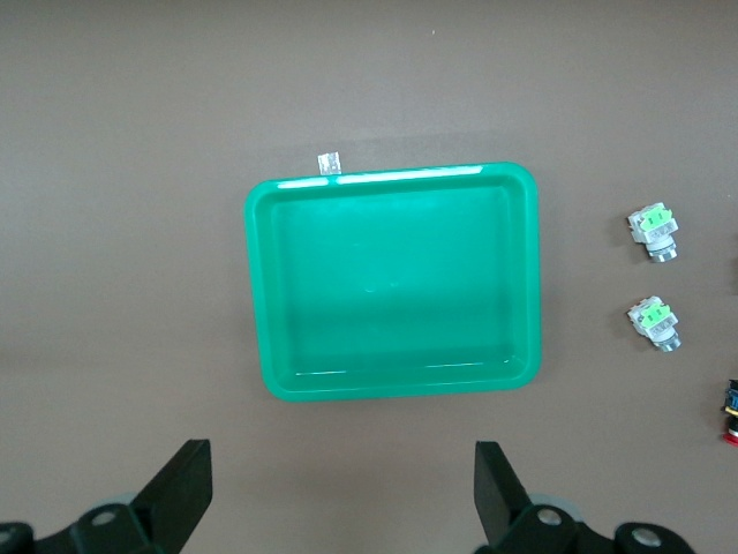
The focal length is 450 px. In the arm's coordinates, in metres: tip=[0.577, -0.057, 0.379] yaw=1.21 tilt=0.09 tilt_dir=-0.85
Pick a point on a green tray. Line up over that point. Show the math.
Green tray: pixel (396, 287)
Spot straight below the gripper: (377, 280)
Offset right in the picture ≈ 0.023 m
Offset up in the picture ≈ -0.010 m
Picture right, in the arm's axes = (cos(yaw), sin(yaw)) = (cos(1.21), sin(1.21)) = (0.353, 0.936)
Picture up, in the arm's axes = (-sin(yaw), cos(yaw)) = (-0.936, 0.353)
Move = offset right * picture right + offset up * picture up = 0.023 * (0.353, 0.936) + (-0.010) * (-0.936, 0.353) = (0.017, 0.018) m
Goal = tip + move = (0.577, -0.057) + (0.017, 0.018) = (0.594, -0.039) m
Distance to move = sqrt(0.017^2 + 0.018^2) = 0.025 m
Lined up before moving (within 0.02 m)? 0.025 >= 0.02, so no
